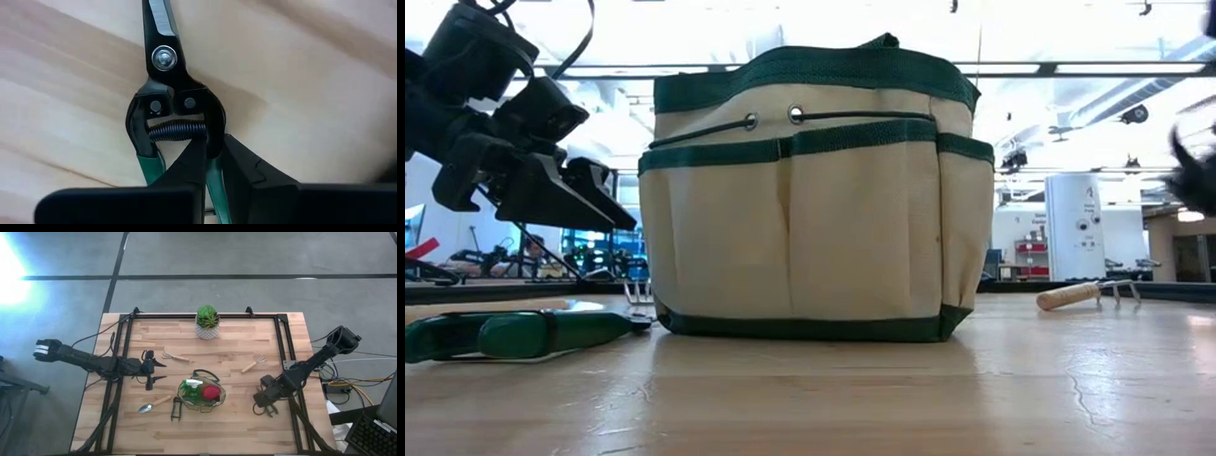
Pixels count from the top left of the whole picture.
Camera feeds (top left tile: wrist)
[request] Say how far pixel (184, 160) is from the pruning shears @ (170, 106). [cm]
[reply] approx. 2.9 centimetres
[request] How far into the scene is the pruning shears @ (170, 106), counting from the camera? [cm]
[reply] approx. 9.3 centimetres
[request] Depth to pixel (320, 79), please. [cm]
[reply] approx. 9.0 centimetres
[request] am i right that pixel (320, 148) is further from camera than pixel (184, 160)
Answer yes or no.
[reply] yes
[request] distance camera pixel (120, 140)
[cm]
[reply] approx. 11.4 centimetres
